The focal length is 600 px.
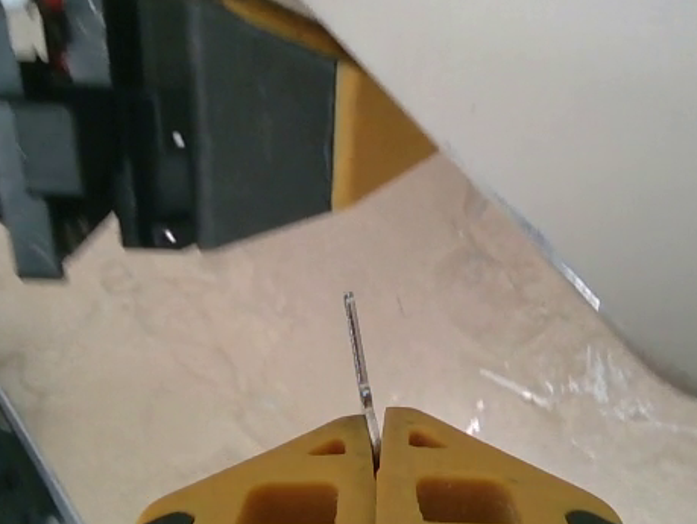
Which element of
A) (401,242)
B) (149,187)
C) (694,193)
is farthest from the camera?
(401,242)

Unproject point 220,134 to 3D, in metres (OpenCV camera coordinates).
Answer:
(-0.030, -0.030, 0.139)

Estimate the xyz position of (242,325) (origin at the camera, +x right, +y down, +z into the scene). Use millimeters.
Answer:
(-50, 30, 287)

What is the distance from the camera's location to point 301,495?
2.97 inches

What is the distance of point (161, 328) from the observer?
0.331 meters

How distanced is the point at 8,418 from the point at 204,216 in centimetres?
38.5

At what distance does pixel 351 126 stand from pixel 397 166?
0.021 metres

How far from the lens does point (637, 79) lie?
0.247 feet

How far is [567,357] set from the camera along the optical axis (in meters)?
0.184

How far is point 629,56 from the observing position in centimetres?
7.6

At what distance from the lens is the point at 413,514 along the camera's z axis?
0.215 feet

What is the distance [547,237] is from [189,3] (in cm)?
9.5

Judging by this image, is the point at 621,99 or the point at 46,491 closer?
the point at 621,99

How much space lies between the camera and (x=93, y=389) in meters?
0.373

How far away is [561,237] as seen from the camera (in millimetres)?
80

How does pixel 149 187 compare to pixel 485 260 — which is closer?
pixel 149 187

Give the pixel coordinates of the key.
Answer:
(359, 353)

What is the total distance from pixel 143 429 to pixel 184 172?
0.750 feet
